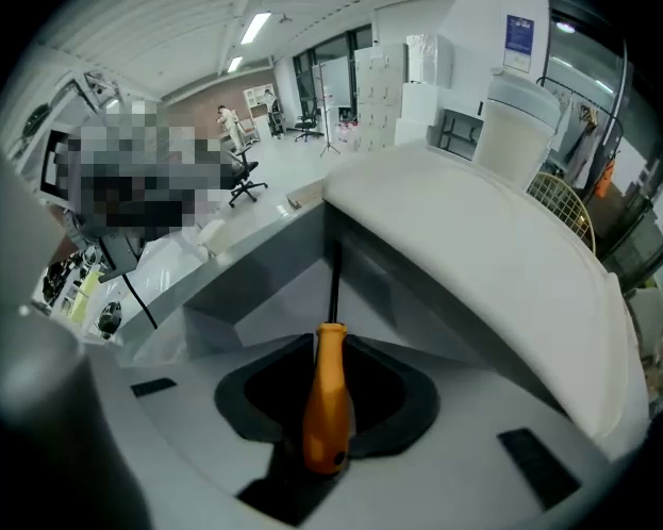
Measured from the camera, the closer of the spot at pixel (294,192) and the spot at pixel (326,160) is the spot at pixel (294,192).
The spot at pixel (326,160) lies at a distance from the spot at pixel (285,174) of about 2.6 ft.
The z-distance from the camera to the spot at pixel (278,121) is 13.9 ft.
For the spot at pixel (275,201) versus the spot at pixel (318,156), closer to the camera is the spot at pixel (275,201).
